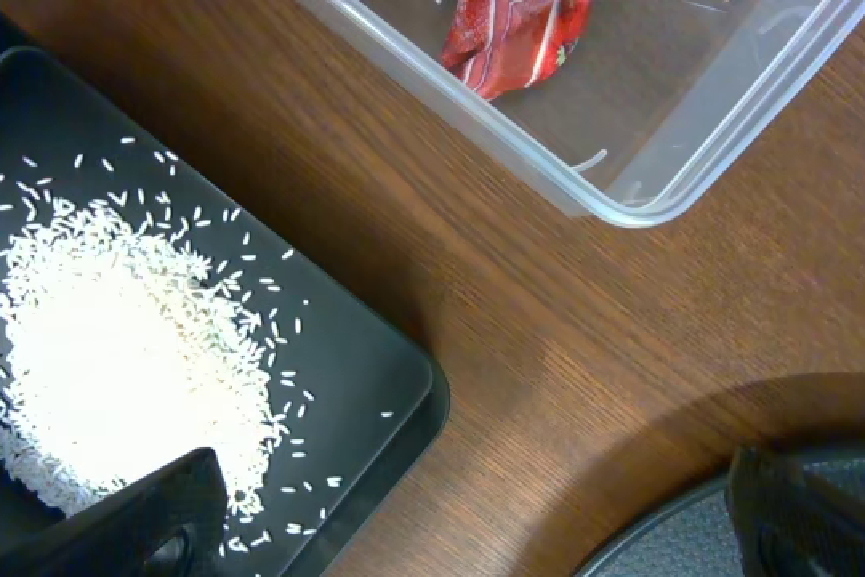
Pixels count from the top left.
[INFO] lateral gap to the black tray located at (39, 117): left by 8.0 in
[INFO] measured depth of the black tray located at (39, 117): 9.3 in
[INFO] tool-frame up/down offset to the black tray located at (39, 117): up by 1.5 in
